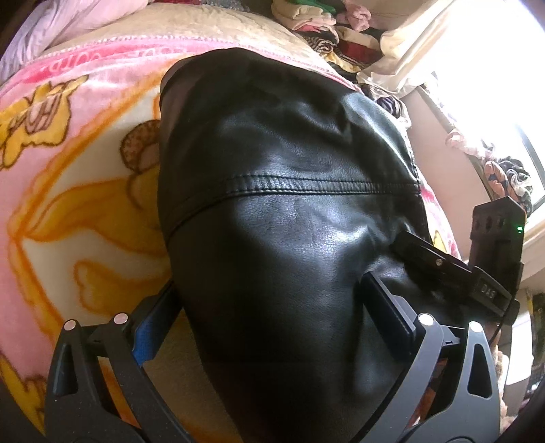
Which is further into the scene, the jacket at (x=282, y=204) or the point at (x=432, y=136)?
point at (x=432, y=136)
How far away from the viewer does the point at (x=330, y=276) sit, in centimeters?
9.5
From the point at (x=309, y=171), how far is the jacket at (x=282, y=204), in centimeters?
2.6
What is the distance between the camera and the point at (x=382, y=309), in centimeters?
8.1
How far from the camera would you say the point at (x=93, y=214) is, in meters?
0.119
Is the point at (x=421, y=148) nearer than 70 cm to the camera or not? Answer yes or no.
No.
